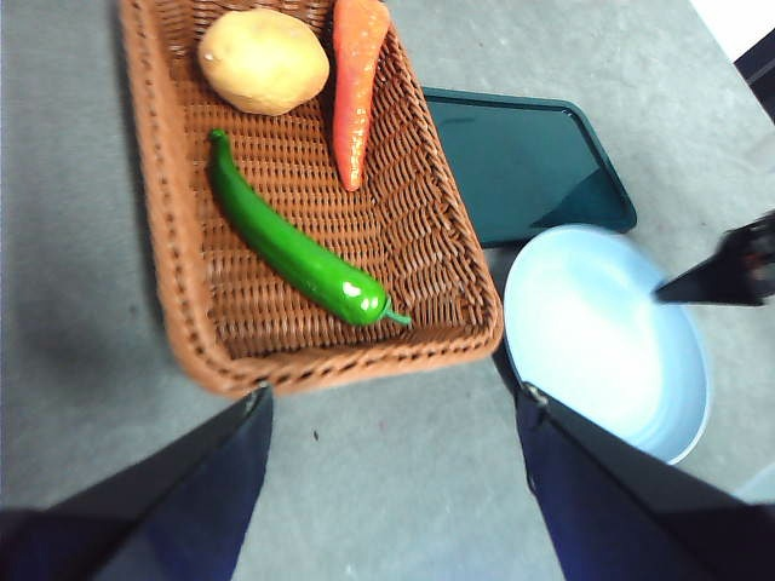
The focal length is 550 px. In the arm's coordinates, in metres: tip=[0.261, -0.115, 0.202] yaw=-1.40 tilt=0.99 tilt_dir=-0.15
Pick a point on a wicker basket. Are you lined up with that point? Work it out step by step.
Wicker basket: at (244, 332)
Going straight down, the gripper lands at: (236, 526)
Offset right in the image ≈ -0.014 m
Offset up in the image ≈ 0.099 m
Image right, in the arm's axes = (cos(yaw), sin(yaw)) = (cos(-1.40), sin(-1.40)) = (0.170, -0.985)
Image up, in the arm's axes = (-sin(yaw), cos(yaw)) = (0.985, 0.170)
Move = offset right · image right + offset up · image up = -0.014 · (0.170, -0.985) + 0.099 · (0.985, 0.170) = (0.095, 0.031) m
Goal = tip + move = (0.261, -0.115) + (0.095, 0.031) = (0.356, -0.084) m
Length of the move = √(0.095² + 0.031²) = 0.100 m
Lined up (within 0.02 m)? 0.100 ≥ 0.02, so no
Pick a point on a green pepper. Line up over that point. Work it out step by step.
Green pepper: at (340, 287)
Going straight down, the gripper lands at: (236, 526)
Offset right in the image ≈ 0.031 m
Offset up in the image ≈ 0.121 m
Image right, in the arm's axes = (cos(yaw), sin(yaw)) = (cos(-1.40), sin(-1.40)) = (0.170, -0.985)
Image up, in the arm's axes = (-sin(yaw), cos(yaw)) = (0.985, 0.170)
Move = offset right · image right + offset up · image up = 0.031 · (0.170, -0.985) + 0.121 · (0.985, 0.170) = (0.124, -0.010) m
Goal = tip + move = (0.261, -0.115) + (0.124, -0.010) = (0.385, -0.125) m
Length of the move = √(0.124² + (-0.010)²) = 0.124 m
Already lined up (within 0.02 m)? 0.124 ≥ 0.02, so no
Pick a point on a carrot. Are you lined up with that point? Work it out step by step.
Carrot: at (361, 21)
Going straight down, the gripper lands at: (236, 526)
Offset right in the image ≈ 0.023 m
Offset up in the image ≈ 0.319 m
Image right, in the arm's axes = (cos(yaw), sin(yaw)) = (cos(-1.40), sin(-1.40)) = (0.170, -0.985)
Image up, in the arm's axes = (-sin(yaw), cos(yaw)) = (0.985, 0.170)
Move = offset right · image right + offset up · image up = 0.023 · (0.170, -0.985) + 0.319 · (0.985, 0.170) = (0.318, 0.032) m
Goal = tip + move = (0.261, -0.115) + (0.318, 0.032) = (0.579, -0.083) m
Length of the move = √(0.318² + 0.032²) = 0.320 m
Lined up (within 0.02 m)? 0.320 ≥ 0.02, so no
